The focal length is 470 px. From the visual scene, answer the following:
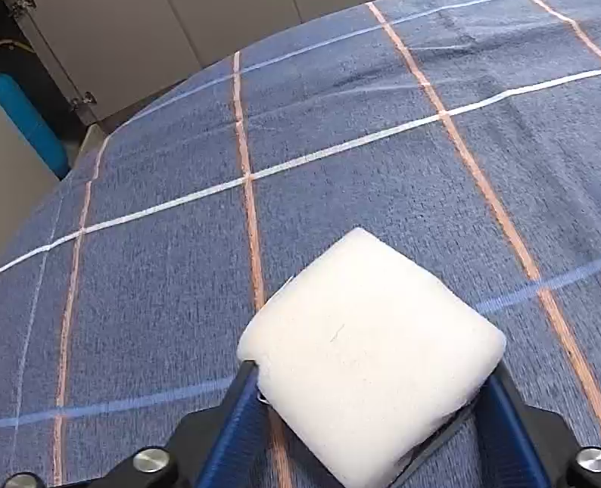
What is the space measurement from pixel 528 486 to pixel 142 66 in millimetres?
1703

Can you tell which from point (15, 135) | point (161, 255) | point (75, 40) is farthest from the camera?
point (75, 40)

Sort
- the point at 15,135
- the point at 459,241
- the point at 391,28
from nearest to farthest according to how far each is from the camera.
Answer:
the point at 459,241 < the point at 391,28 < the point at 15,135

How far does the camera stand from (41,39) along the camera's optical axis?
134.0 cm

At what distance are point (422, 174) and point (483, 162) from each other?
24 mm

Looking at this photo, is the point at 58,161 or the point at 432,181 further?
the point at 58,161

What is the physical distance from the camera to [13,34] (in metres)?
1.31

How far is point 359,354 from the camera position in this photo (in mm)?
110

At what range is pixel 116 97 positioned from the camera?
62.21 inches

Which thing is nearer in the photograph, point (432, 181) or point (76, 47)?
point (432, 181)

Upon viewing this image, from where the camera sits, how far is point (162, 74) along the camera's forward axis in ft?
5.09

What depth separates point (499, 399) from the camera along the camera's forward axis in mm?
94

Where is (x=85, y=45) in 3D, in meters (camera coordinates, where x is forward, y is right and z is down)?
(1.402, -0.767, -0.682)

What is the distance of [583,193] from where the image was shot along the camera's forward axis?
14.2 centimetres

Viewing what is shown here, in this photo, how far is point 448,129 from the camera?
18.3 centimetres

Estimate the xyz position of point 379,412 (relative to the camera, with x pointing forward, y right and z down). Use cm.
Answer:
(10.0, 1.7, 3.8)

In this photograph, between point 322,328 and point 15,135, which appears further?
point 15,135

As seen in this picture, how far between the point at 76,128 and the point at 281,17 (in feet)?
2.84

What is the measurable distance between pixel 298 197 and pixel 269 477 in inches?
4.23

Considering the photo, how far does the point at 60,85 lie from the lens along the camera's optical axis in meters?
1.50

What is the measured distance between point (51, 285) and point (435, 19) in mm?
248

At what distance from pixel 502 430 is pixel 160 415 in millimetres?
111

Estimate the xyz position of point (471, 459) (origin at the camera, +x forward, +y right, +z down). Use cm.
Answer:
(10.7, 4.3, 5.7)
